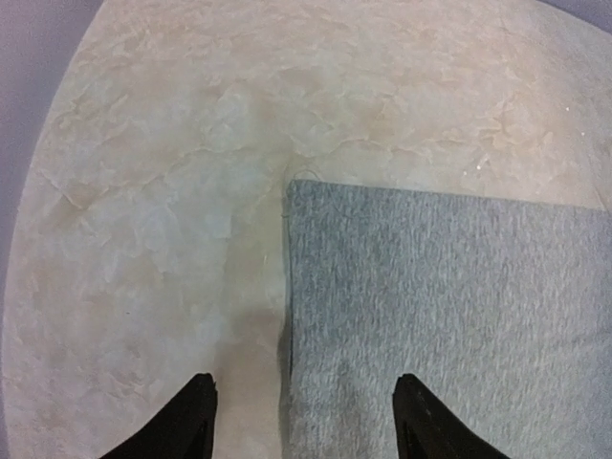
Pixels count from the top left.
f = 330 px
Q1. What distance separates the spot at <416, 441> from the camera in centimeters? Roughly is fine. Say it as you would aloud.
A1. Eight centimetres.

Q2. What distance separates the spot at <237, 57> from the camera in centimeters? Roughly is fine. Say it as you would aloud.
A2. Twenty-three centimetres.

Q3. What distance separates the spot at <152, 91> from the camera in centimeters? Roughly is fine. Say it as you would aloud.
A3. Twenty-two centimetres.

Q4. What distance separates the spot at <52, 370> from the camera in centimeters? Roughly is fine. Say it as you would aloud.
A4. Seventeen centimetres.

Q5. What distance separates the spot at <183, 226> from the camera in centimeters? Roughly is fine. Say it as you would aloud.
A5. Nineteen centimetres.

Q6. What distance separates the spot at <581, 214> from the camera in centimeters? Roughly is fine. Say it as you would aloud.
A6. Nineteen centimetres.

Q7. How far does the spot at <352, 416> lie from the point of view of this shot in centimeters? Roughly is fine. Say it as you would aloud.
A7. Sixteen centimetres.

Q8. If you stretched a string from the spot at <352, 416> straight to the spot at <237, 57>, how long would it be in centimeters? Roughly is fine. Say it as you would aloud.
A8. Twenty-six centimetres.

